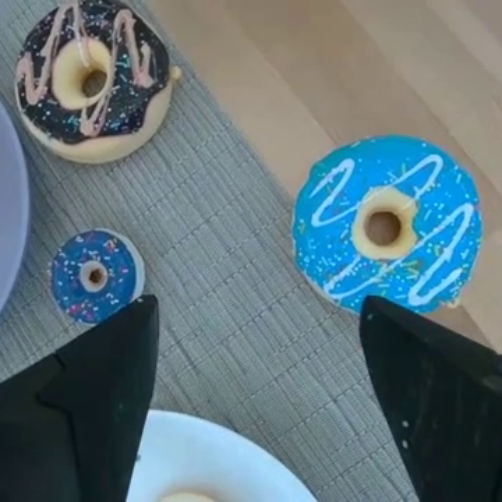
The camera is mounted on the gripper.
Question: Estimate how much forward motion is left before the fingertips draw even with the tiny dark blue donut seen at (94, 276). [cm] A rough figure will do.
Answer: 12

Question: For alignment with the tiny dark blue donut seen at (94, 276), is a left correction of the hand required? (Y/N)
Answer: Y

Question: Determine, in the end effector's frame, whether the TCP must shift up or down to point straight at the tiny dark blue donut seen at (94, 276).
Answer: down

